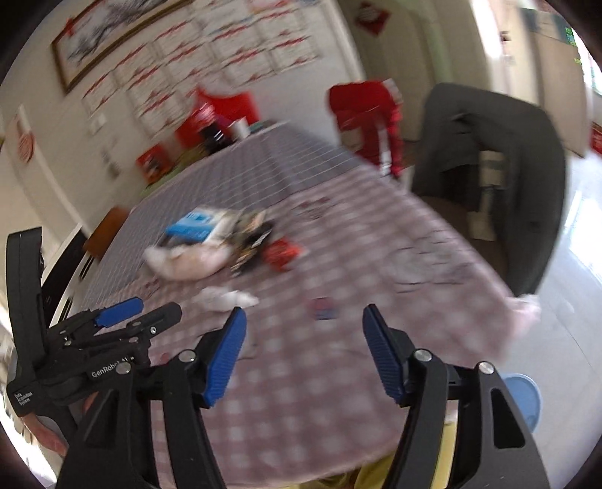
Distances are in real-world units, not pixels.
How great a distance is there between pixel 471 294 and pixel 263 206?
0.317m

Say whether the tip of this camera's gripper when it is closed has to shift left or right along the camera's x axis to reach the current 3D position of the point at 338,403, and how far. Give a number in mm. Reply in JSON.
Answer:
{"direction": "right", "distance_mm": 23}

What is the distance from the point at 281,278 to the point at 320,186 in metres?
0.178

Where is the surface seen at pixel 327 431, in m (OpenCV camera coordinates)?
(0.016, 0.123, 0.123)

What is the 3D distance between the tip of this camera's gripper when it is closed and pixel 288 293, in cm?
9.6

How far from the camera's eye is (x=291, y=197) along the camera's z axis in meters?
0.357

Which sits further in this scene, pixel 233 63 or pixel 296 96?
pixel 296 96

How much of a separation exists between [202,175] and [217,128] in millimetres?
351

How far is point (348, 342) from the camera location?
0.550ft

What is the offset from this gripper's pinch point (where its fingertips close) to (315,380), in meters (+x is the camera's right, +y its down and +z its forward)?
(0.008, 0.059, 0.025)

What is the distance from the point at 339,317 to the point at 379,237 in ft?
0.319

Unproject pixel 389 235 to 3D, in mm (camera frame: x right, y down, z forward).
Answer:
(91, -17, 229)

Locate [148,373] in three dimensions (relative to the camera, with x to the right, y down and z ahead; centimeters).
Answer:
(-5.9, 4.7, 6.5)

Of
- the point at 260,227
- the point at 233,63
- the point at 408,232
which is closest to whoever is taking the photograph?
the point at 408,232

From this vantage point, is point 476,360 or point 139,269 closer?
point 476,360

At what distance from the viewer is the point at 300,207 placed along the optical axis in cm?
32.6

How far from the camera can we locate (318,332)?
0.183 m

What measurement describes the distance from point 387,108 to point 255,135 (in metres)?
0.526

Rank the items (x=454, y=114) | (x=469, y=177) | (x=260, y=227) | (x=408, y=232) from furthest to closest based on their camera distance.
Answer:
(x=469, y=177) > (x=454, y=114) > (x=260, y=227) > (x=408, y=232)

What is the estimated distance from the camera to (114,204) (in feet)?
3.678

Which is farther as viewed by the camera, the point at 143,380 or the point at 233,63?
the point at 233,63

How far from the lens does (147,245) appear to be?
0.472 metres

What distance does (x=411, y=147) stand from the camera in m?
1.943

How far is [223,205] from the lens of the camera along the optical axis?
1.435 ft

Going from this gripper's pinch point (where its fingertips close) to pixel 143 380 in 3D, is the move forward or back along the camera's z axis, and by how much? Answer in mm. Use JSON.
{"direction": "back", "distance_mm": 68}

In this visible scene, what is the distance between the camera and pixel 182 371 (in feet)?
0.207

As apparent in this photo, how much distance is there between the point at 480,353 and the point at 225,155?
35.76 inches
